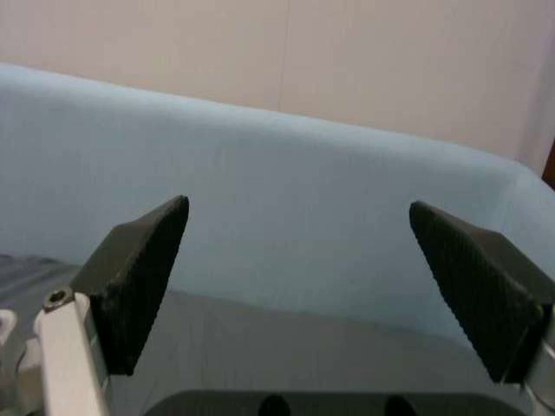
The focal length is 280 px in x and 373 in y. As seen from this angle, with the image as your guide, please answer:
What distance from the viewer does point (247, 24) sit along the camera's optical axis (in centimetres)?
48.9

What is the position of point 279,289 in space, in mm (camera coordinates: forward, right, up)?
(473, 7, -102)

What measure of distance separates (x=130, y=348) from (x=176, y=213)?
0.042 metres

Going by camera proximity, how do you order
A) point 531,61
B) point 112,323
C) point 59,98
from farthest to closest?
point 531,61, point 59,98, point 112,323

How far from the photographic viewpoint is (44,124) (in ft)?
1.355

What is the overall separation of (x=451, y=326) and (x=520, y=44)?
1.578ft

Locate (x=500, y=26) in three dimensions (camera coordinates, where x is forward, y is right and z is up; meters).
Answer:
(0.572, 0.462, 0.281)

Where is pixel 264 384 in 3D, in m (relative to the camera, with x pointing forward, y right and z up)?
(0.403, -0.016, -0.189)

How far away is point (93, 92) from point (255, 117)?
0.241 m

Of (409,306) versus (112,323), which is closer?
(112,323)

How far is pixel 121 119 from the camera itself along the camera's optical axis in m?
0.406

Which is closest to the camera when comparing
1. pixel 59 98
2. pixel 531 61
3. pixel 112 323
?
pixel 112 323

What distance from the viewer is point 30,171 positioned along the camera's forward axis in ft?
1.409

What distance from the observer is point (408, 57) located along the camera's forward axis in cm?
49.0

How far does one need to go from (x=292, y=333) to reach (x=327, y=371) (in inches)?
2.73

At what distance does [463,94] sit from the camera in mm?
524

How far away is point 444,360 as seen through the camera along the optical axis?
0.455m

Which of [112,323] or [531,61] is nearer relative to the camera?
[112,323]

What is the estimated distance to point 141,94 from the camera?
419 millimetres

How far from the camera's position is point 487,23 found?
0.566 meters

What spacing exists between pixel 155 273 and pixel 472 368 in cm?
53.4

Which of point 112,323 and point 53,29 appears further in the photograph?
point 53,29

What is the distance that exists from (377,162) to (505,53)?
1.396 feet
